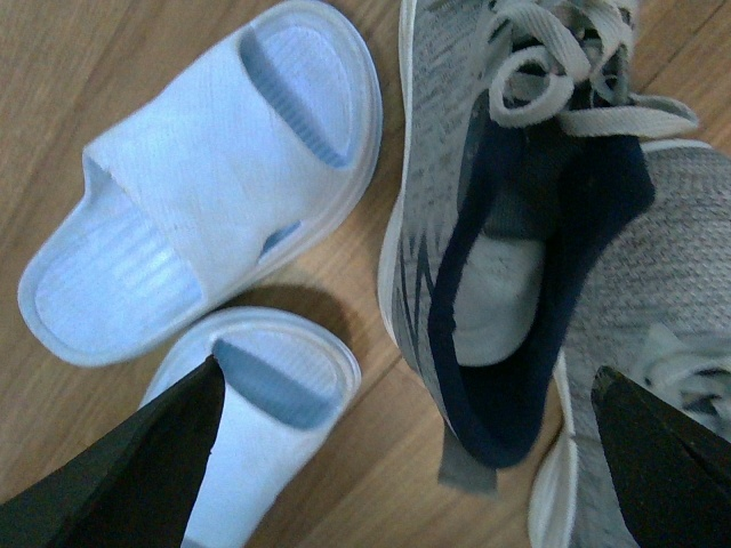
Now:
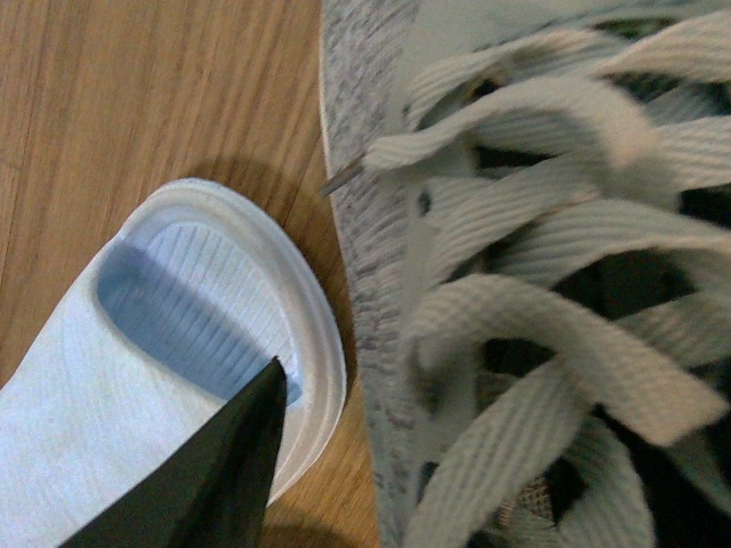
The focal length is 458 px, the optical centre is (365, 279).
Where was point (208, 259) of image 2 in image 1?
[309, 58]
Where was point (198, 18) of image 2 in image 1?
out of view
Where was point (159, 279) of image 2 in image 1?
[263, 67]
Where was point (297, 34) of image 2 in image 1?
out of view
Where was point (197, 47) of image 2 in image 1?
out of view
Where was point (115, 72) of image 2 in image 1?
out of view
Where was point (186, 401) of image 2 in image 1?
[286, 138]
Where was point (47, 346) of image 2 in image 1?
[195, 79]
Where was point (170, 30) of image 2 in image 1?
out of view
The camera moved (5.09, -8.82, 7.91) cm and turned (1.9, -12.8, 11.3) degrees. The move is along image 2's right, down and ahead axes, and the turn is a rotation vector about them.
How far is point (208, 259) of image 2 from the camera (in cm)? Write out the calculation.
Same point in image 1: (309, 58)
Lens distortion: small
With the camera's turn undone = (309, 58) rotated by (-1.9, 12.8, -11.3) degrees = (371, 84)
Disparity in y = 84 - 259 = -175 px
Pixels from centre = 84 - 279 = -195 px
Depth = (focal length * move down - pixels from centre * move ahead) / disparity = (458 * (-8.82) - (-195) * 7.91) / (-175) = (-4039.56 - (-1542.45)) / (-175) = -2497.11 / (-175) = 14.3 cm
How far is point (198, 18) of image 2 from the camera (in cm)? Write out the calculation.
Same point in image 1: out of view, so can't triangulate
Depth by eye: about 14.7 cm
